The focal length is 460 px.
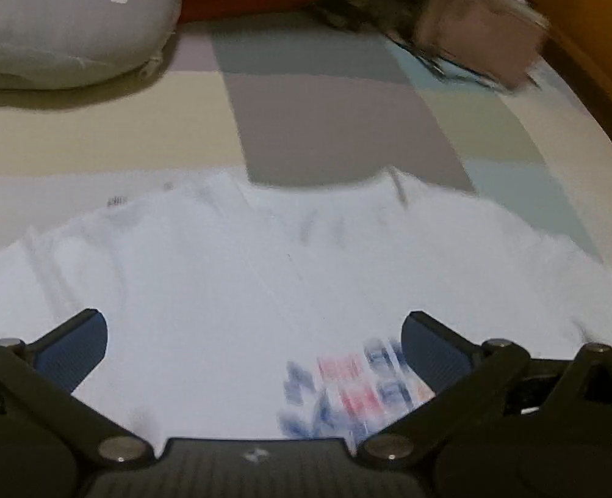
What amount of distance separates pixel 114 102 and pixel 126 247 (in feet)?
0.493

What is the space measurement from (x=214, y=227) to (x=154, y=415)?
136mm

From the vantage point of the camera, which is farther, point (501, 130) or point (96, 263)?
point (501, 130)

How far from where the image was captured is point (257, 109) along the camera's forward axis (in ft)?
1.306

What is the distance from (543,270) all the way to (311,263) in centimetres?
24.1

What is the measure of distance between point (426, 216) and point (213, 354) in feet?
0.721

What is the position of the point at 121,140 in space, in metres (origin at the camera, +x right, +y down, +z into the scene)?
(-0.145, -0.084, 0.331)

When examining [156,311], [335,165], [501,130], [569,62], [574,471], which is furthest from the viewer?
[569,62]

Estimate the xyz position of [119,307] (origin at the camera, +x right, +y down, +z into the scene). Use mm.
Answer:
(-111, 37, 257)

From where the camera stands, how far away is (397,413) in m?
0.278

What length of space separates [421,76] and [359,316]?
0.372 metres

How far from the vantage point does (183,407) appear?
237 mm

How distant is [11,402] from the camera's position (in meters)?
0.069

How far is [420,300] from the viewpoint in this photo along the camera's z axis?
33.4 cm

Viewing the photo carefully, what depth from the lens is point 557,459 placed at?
0.186 feet

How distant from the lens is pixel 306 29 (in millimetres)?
517

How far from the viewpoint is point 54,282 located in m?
0.247

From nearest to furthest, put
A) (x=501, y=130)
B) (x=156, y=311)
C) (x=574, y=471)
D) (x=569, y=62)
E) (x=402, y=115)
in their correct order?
1. (x=574, y=471)
2. (x=156, y=311)
3. (x=402, y=115)
4. (x=501, y=130)
5. (x=569, y=62)

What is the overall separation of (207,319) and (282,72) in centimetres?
28.7

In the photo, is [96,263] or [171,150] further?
[171,150]

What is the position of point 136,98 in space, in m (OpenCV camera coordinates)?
(-0.146, -0.131, 0.361)

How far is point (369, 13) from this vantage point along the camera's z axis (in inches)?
23.01

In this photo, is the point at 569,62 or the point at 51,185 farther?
the point at 569,62
